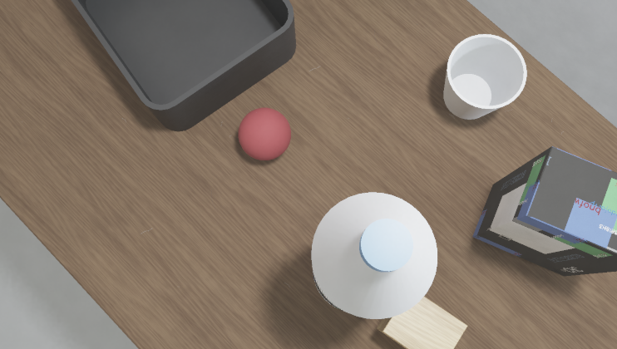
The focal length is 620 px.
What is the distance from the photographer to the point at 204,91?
628mm

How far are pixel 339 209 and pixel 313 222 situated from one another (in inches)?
9.62

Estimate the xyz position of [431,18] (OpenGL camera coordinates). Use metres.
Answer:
(0.143, 0.181, -0.714)

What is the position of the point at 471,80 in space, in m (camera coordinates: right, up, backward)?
(0.183, 0.106, -0.694)

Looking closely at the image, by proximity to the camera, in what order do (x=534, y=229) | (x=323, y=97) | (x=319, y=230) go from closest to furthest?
(x=319, y=230) → (x=534, y=229) → (x=323, y=97)

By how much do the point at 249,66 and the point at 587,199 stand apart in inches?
13.77

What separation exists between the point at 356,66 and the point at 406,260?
0.392 m

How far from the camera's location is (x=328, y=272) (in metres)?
0.412

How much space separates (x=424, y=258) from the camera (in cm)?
40.4

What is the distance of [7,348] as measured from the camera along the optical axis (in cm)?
154.0

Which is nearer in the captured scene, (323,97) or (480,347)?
(480,347)

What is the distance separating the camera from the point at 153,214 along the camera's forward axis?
67.2 centimetres

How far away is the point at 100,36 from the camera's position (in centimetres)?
62.8

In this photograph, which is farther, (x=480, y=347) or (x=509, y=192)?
(x=480, y=347)

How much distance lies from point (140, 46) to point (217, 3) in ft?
0.335

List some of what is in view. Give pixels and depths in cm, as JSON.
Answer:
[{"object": "bottle", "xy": [373, 256], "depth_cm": 35.2}, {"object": "cup", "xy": [483, 76], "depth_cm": 69.0}, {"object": "box", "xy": [571, 216], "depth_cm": 49.3}, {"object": "ball", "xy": [264, 134], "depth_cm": 63.1}]

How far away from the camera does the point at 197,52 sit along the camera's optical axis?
0.706 meters

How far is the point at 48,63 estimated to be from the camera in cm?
70.9
